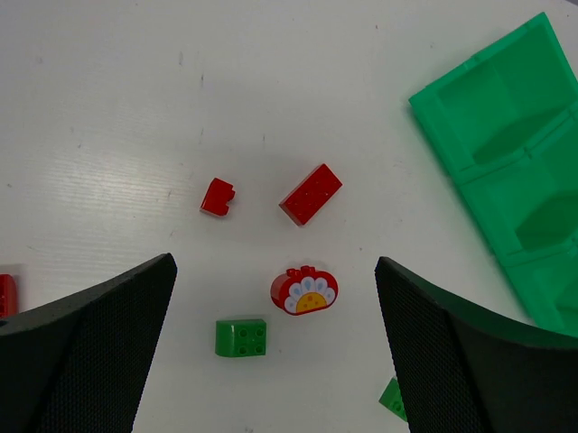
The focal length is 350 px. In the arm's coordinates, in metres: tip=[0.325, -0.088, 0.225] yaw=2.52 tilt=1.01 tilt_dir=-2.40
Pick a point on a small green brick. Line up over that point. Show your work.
Small green brick: at (239, 338)
Spot straight below the gripper: (215, 255)
Error right in the picture ≈ 0.023 m
Error up in the picture ≈ -0.078 m
Picture right, in the arm's axes = (cos(yaw), sin(yaw)) = (cos(2.52), sin(2.52)) = (-0.813, 0.582)
Picture up, in the arm's axes = (-sin(yaw), cos(yaw)) = (-0.582, -0.813)
Move = error right × picture right + error up × picture up = 0.023 × (-0.813, 0.582) + (-0.078) × (-0.582, -0.813) = (0.027, 0.077) m
New position = tip + move = (0.325, -0.088) + (0.027, 0.077) = (0.352, -0.011) m
Distance to move = √(0.027² + 0.077²) = 0.082 m
Already lined up (within 0.02 m)? 0.082 ≥ 0.02, so no
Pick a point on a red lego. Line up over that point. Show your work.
Red lego: at (321, 184)
Spot straight below the gripper: (215, 255)
Error right in the picture ≈ 0.105 m
Error up in the picture ≈ 0.075 m
Picture right, in the arm's axes = (cos(yaw), sin(yaw)) = (cos(2.52), sin(2.52)) = (-0.813, 0.582)
Picture up, in the arm's axes = (-sin(yaw), cos(yaw)) = (-0.582, -0.813)
Move = error right × picture right + error up × picture up = 0.105 × (-0.813, 0.582) + 0.075 × (-0.582, -0.813) = (-0.129, 0.000) m
New position = tip + move = (0.325, -0.088) + (-0.129, 0.000) = (0.196, -0.088) m
Distance to move = √((-0.129)² + 0.000²) = 0.129 m
Already lined up (within 0.02 m)? 0.129 ≥ 0.02, so no
